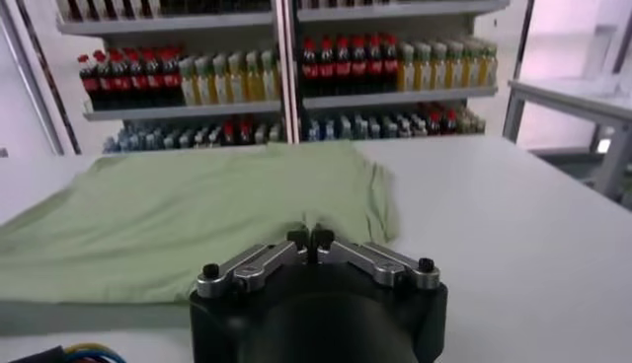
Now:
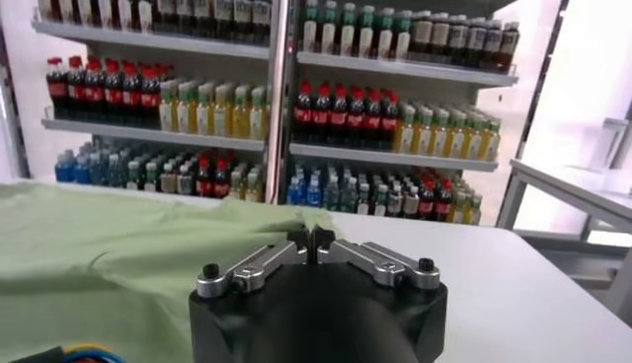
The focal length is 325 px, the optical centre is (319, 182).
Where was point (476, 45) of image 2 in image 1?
out of view
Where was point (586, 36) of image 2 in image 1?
out of view
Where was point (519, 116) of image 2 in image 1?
[514, 38]
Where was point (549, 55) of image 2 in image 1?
out of view
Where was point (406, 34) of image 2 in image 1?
out of view
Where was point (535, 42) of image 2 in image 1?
out of view
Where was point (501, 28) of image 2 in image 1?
out of view
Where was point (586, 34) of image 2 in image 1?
out of view
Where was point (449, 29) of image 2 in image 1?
out of view
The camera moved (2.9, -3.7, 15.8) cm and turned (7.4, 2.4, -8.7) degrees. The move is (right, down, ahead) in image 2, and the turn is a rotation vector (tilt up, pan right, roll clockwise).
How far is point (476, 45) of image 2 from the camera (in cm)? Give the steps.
Match in image 1: out of view, so can't triangulate
Depth by eye ≈ 125.5 cm
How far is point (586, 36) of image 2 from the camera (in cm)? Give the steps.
Match in image 1: out of view, so can't triangulate
Depth by eye ≈ 175.4 cm
